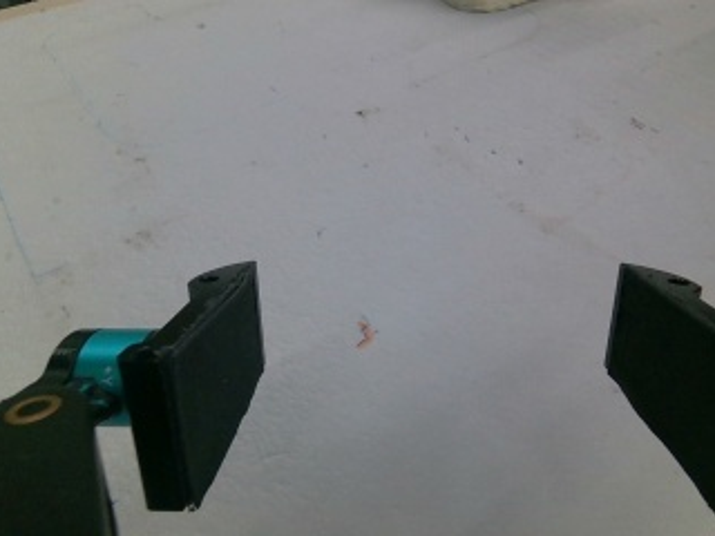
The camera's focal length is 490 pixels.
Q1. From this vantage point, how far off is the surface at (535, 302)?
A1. 18.1 cm

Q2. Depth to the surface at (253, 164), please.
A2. 24.1 cm

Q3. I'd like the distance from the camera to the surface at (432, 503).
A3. 13.9 cm

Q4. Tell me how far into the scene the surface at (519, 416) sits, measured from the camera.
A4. 15.4 cm

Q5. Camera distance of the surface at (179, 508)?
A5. 7.3 cm

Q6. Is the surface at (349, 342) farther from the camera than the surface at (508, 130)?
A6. no

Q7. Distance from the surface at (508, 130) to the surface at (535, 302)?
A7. 11.0 cm

